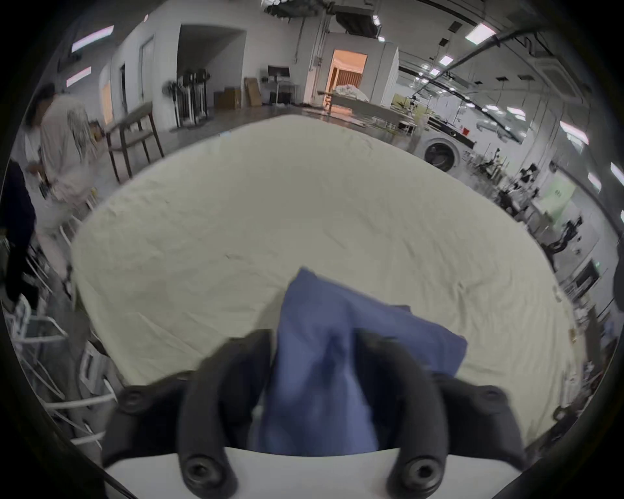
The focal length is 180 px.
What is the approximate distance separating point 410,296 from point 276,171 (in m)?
0.371

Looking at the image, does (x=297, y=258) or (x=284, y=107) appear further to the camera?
(x=284, y=107)

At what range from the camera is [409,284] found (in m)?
0.253

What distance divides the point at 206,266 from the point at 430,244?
1.300 ft

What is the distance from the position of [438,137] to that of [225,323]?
7.199 ft

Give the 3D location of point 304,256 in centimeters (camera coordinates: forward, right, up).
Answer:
(25.4, -1.2, -1.0)

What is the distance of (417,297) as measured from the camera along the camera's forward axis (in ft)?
0.790

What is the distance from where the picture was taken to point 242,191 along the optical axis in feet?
1.062

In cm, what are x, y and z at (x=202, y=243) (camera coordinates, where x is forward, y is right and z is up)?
(23.5, -15.8, 1.0)

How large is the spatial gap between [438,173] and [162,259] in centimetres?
102.6

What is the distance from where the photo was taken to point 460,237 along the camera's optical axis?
1.221 feet

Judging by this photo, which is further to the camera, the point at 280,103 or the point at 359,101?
the point at 280,103

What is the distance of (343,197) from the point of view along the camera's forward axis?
1.209 ft

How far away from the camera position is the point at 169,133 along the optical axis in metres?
2.253

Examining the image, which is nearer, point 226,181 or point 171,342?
point 171,342

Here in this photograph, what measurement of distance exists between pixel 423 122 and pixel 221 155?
200.2 cm

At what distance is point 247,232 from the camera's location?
262mm

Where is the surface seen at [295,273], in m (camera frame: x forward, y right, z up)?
(0.235, -0.021, -0.031)

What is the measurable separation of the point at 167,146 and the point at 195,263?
9.901 ft

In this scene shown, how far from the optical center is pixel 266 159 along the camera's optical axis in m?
0.424

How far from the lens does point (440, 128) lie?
1.293 metres

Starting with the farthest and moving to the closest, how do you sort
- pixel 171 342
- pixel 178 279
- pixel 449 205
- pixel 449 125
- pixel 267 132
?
pixel 449 125 > pixel 267 132 > pixel 449 205 > pixel 178 279 > pixel 171 342

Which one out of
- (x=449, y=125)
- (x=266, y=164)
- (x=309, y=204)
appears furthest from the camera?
(x=449, y=125)
